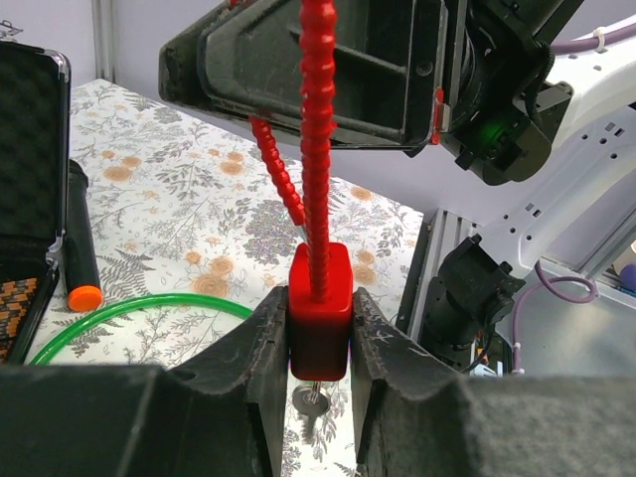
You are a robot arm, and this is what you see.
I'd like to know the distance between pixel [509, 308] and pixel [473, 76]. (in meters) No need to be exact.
0.34 m
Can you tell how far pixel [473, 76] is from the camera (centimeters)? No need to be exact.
22 cm
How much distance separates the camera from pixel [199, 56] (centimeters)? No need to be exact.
9 cm
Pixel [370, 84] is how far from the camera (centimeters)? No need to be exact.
14 cm
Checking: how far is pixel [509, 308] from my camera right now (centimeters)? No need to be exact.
48 cm
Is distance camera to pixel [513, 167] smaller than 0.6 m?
yes
